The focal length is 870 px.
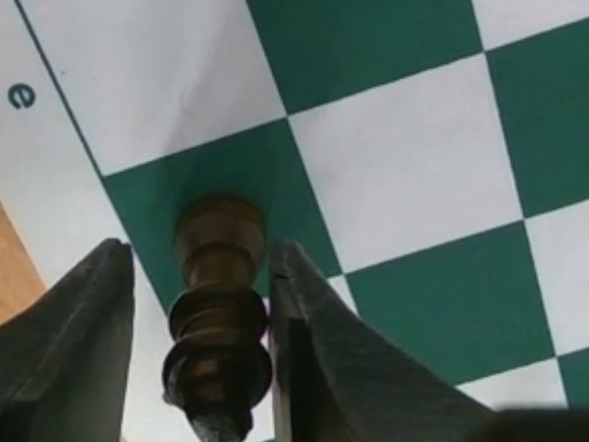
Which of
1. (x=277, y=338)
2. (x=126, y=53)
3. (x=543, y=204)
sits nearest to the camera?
(x=277, y=338)

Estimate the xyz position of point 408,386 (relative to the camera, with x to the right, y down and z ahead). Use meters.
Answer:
(0.011, 0.016, 0.088)

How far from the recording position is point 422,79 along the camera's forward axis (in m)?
0.159

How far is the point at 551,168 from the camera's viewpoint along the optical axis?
0.171 meters

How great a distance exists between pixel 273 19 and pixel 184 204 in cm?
4.1

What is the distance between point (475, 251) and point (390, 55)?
4.7cm

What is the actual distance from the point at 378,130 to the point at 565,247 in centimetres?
4.8

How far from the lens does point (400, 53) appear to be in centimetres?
15.5

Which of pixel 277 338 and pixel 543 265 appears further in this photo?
pixel 543 265

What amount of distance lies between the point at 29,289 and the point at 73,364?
3.40 inches

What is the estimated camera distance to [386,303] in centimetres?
18.4

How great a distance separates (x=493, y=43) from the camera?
15.6 cm

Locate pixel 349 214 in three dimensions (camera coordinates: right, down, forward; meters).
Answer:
(0.011, -0.002, 0.172)

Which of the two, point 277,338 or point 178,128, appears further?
point 178,128

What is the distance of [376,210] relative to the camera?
0.172 meters

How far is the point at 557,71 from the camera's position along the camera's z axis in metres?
0.160

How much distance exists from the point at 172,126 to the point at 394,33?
4.3 centimetres

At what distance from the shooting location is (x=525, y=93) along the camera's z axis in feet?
0.532

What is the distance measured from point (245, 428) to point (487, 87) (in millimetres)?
75

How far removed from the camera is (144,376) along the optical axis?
0.618 feet

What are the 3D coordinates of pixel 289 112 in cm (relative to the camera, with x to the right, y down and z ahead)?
(-0.1, -2.0, 15.9)

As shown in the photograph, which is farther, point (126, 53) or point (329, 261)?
point (329, 261)

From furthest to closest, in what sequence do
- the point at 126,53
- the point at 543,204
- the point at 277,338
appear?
the point at 543,204 > the point at 126,53 > the point at 277,338
